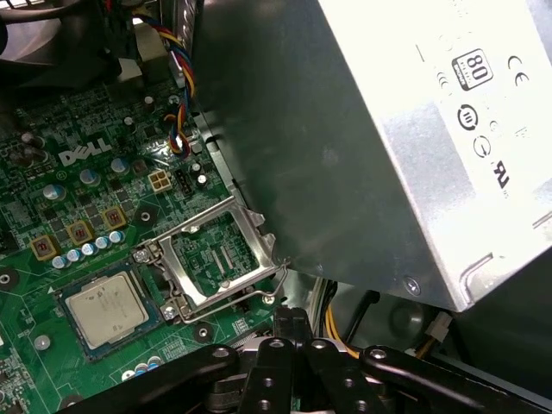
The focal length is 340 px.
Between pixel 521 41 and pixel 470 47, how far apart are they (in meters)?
0.018

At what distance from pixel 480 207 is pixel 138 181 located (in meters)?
0.171

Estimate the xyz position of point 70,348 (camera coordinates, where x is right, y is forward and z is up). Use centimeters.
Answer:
(-10.9, 18.0, -7.2)

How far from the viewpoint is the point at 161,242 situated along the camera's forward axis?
19.6 centimetres

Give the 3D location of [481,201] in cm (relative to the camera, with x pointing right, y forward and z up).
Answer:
(5.2, 8.5, 0.3)

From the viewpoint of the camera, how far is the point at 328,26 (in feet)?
0.254

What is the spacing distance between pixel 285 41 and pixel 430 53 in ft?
0.127

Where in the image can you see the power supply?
(388,129)

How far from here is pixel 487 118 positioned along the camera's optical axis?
87mm

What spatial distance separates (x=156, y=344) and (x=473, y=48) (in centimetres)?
19.6

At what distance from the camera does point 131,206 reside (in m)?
0.193

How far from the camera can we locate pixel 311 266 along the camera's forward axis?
0.531 ft

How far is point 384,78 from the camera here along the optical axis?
79 millimetres

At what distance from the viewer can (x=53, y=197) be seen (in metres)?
0.175

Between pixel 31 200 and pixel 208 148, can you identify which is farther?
pixel 208 148

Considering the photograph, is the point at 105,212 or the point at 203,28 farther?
the point at 105,212

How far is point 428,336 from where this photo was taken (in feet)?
0.808
